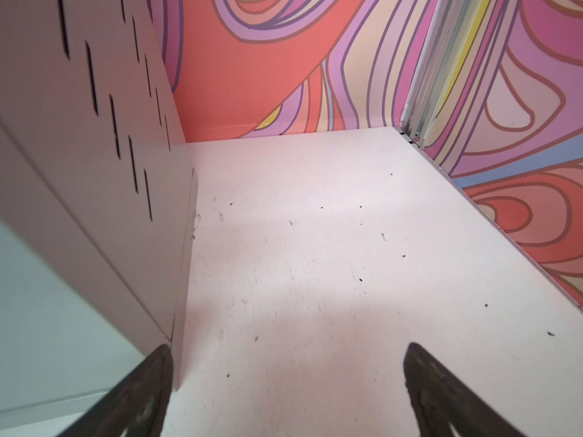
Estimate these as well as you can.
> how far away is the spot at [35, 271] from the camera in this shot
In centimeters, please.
6.9 centimeters
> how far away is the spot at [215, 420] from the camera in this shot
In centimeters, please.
14.2 centimeters
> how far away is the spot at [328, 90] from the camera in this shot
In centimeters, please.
39.1 centimeters
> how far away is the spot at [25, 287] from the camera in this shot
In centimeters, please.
7.2 centimeters
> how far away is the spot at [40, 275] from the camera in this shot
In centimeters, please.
7.1 centimeters
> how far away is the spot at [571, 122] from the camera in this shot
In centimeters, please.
24.2 centimeters
